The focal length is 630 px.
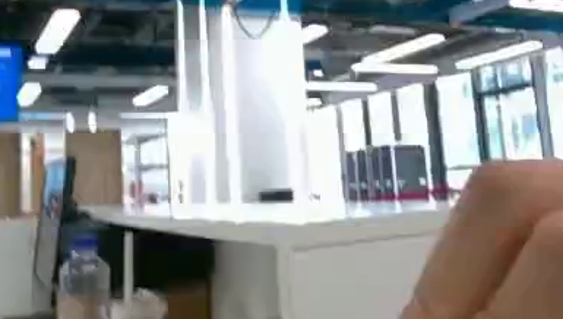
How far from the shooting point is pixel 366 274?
41.5 centimetres

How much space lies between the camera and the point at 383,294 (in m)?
0.419

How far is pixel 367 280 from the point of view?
41.5 centimetres

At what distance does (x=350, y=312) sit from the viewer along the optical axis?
16.17 inches

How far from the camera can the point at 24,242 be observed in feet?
4.863

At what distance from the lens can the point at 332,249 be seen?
0.406 metres

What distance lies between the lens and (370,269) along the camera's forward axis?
16.36 inches
